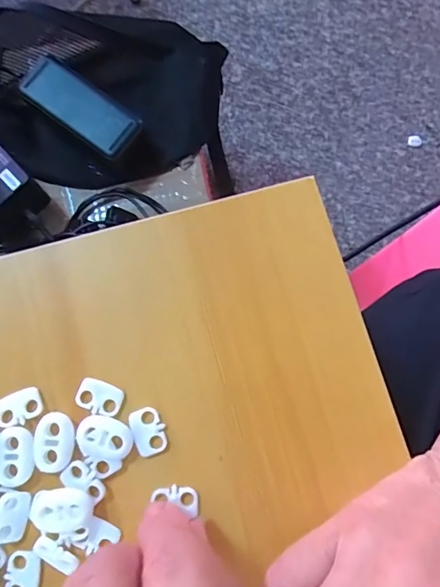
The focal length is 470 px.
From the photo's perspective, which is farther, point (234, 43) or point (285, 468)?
point (234, 43)

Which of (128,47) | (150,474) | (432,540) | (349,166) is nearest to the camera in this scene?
(432,540)

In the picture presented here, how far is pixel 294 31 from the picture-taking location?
858 millimetres

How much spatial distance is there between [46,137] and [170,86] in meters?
0.155

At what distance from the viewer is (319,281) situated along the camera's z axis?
20.3cm

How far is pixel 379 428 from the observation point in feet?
0.634

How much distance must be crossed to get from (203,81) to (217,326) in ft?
1.560

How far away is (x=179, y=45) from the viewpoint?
0.541 m

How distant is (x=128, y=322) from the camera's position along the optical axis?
0.200 m

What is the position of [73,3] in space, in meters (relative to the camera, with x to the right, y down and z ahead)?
(-0.273, -0.540, 0.876)

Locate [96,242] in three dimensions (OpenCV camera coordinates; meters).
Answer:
(-0.054, -0.022, 0.205)

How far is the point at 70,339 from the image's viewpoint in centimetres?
19.8

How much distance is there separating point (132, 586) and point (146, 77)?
51.6cm

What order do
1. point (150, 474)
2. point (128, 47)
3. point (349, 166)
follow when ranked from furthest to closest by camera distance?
1. point (349, 166)
2. point (128, 47)
3. point (150, 474)

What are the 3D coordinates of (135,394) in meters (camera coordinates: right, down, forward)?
(-0.035, 0.041, 0.194)

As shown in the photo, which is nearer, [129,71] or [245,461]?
[245,461]

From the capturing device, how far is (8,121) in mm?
514

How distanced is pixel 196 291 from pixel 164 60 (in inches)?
16.47

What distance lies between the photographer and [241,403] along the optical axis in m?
0.194

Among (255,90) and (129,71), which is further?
(255,90)

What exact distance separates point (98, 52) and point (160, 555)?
0.508 m

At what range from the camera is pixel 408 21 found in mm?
861

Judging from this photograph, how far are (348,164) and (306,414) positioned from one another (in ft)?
2.264
